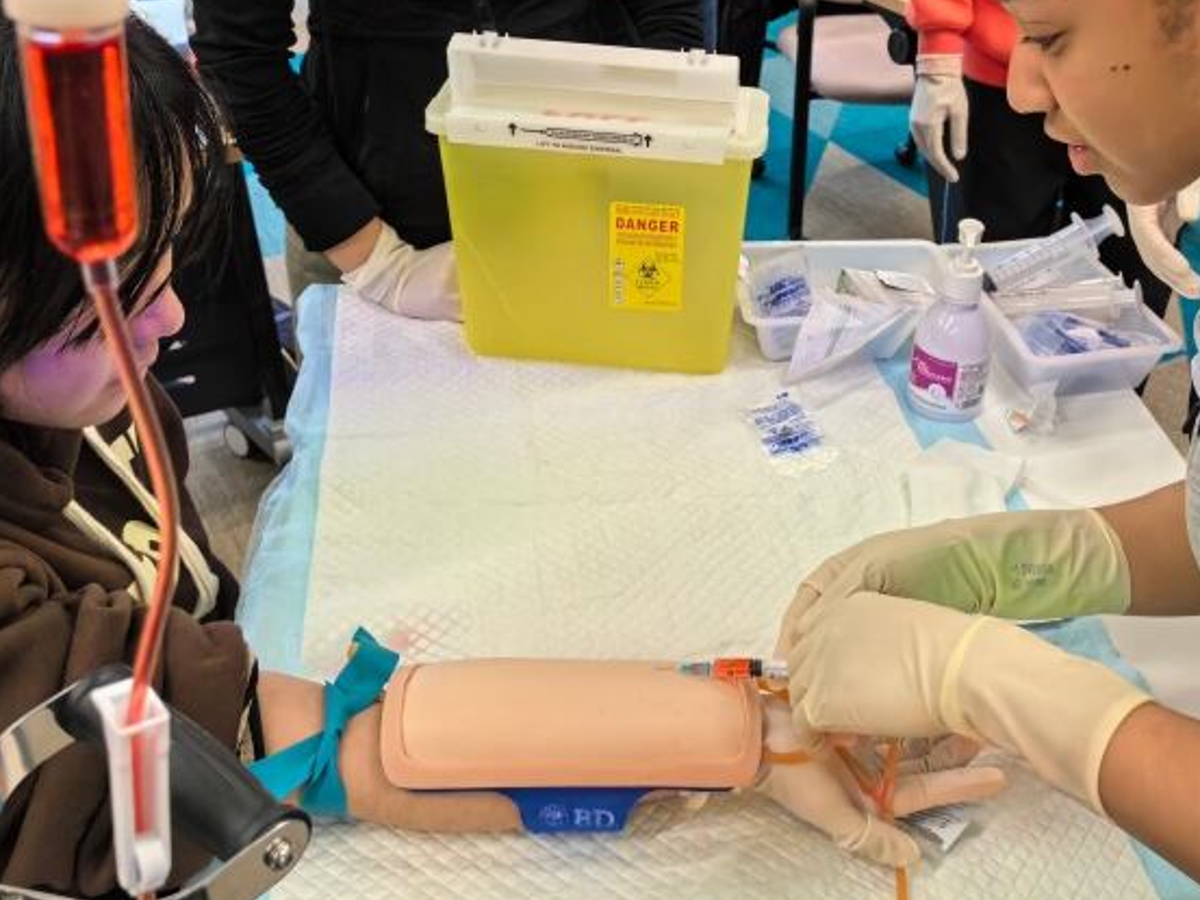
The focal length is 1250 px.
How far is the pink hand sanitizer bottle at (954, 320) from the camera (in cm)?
127.5
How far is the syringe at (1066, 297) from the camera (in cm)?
138.8
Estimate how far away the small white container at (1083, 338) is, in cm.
131.1
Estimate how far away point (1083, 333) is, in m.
1.333
